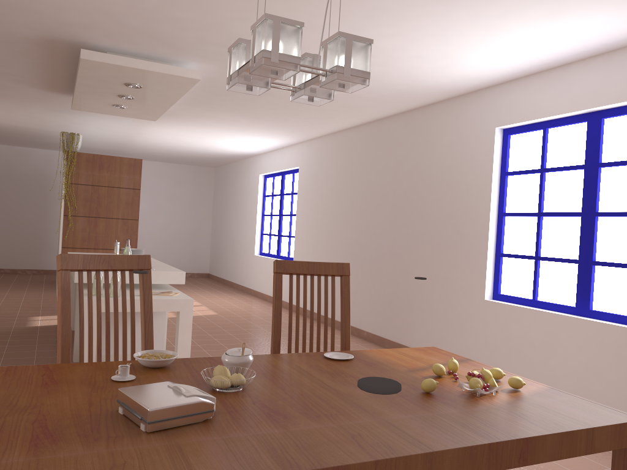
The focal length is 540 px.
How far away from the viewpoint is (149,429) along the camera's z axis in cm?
115

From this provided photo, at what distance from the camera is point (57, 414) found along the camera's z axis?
4.03ft

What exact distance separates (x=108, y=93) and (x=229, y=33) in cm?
195

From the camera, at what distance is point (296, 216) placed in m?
8.08

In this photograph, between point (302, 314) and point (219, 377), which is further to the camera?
point (302, 314)

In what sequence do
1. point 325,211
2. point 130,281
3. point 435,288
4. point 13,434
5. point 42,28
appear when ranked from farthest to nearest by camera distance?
point 325,211 > point 435,288 > point 42,28 > point 130,281 > point 13,434

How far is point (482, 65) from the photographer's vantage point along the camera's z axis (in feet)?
13.2

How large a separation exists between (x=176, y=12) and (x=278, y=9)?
663 mm

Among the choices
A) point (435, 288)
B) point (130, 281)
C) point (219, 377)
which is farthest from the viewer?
point (435, 288)

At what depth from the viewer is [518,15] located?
3.12m

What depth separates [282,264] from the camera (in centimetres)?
226

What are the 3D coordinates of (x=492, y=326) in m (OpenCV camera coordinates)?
(1.46, 0.74, 4.42)

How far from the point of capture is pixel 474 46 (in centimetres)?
366

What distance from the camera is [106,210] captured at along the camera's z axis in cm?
694

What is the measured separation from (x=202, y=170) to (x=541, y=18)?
9839mm

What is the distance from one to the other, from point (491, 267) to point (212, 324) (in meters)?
3.44

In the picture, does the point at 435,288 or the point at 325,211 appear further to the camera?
the point at 325,211

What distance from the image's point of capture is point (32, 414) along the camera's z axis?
3.99 feet

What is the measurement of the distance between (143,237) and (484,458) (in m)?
11.3

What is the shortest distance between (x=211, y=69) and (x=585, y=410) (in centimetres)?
394

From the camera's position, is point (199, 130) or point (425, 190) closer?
point (425, 190)

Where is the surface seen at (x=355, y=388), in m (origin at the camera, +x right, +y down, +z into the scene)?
(0.12, 0.45, 1.57)

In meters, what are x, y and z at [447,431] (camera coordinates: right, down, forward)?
(0.31, 0.46, 1.27)
